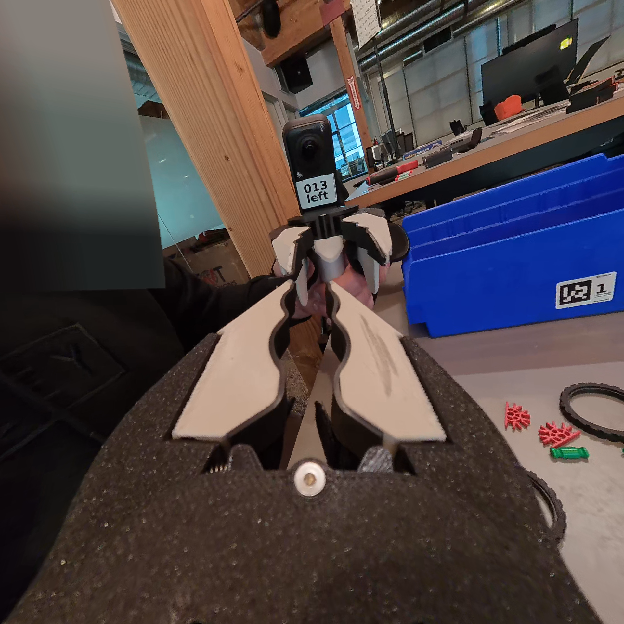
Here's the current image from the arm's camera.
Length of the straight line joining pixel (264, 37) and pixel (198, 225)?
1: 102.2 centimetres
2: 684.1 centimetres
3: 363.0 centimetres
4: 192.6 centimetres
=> 3
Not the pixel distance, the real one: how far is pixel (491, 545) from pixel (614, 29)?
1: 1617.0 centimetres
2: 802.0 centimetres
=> 2
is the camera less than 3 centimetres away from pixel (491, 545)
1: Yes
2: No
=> 2
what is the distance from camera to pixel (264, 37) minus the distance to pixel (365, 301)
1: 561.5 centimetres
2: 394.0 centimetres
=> 2
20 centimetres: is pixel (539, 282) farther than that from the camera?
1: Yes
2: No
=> 1
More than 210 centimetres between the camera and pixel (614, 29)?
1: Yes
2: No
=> 1
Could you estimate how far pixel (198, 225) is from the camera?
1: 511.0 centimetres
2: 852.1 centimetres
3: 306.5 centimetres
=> 3
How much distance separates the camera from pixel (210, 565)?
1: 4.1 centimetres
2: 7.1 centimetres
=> 1
